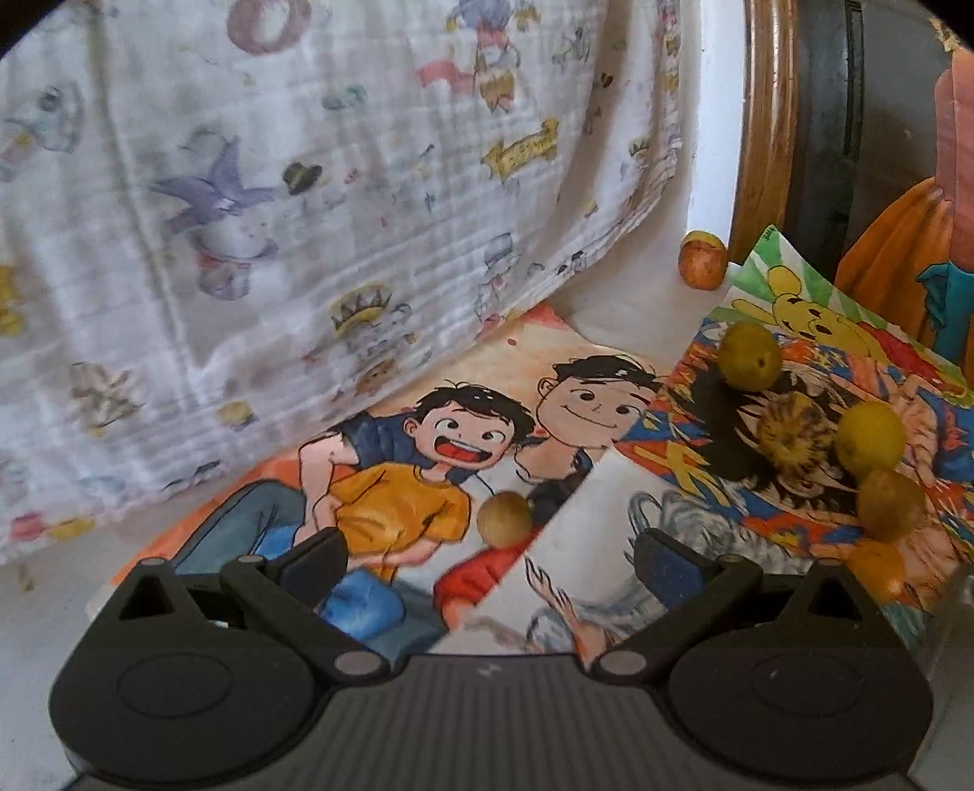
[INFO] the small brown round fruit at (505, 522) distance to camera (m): 0.20
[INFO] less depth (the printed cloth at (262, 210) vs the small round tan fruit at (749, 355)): printed cloth
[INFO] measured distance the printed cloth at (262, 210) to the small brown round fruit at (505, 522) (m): 0.18
